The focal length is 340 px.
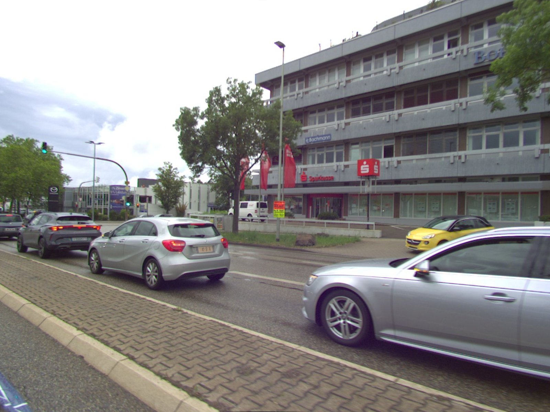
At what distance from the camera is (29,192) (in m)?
57.4

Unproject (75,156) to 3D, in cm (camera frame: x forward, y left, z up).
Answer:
(2698, 1598, 385)

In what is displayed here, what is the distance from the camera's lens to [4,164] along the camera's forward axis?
55.4 metres

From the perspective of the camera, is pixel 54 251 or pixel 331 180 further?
pixel 331 180

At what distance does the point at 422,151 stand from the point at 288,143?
43.1 feet

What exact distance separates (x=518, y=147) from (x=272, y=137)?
16836 millimetres

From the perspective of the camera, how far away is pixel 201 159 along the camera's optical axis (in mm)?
19725

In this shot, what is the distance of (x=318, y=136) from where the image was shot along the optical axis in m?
34.0

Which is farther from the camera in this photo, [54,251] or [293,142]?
[293,142]

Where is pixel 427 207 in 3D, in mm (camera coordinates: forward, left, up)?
(28594, -12526, -159)

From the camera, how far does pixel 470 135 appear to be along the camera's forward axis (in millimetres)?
26491

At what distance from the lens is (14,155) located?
5678 cm

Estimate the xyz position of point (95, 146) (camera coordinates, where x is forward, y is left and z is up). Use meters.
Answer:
(42.94, 22.84, 7.43)

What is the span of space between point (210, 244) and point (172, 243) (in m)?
0.79

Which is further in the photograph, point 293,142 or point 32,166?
point 32,166

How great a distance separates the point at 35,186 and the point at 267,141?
53.3 metres

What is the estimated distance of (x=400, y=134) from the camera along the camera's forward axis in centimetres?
2994

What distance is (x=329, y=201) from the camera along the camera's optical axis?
1340 inches

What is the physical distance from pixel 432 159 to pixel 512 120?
225 inches

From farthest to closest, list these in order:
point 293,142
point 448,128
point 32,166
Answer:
point 32,166 → point 448,128 → point 293,142

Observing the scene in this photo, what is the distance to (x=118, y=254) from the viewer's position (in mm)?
7483

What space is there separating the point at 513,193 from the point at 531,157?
9.23 feet

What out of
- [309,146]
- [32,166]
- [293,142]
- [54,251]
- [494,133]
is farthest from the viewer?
[32,166]
